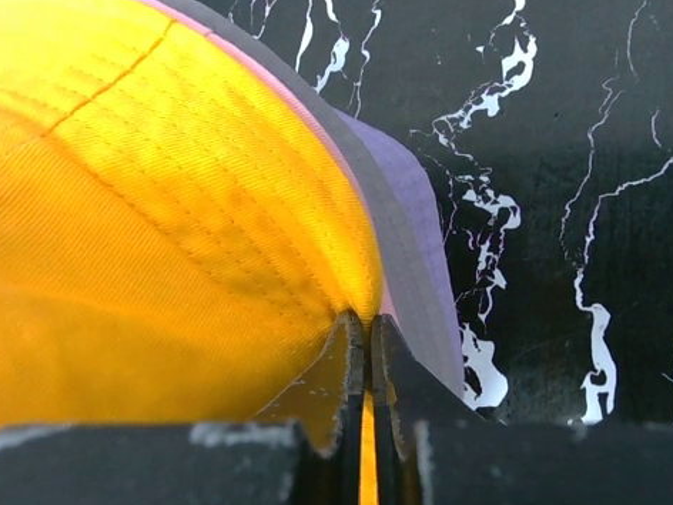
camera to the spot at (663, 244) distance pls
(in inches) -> 8.7 in
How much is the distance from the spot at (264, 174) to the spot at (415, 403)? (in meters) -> 0.068 m
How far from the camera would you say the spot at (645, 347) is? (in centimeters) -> 22.1 cm
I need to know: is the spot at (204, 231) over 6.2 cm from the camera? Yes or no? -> Yes
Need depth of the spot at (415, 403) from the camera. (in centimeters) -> 8.6 cm
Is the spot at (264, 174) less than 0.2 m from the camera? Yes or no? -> Yes
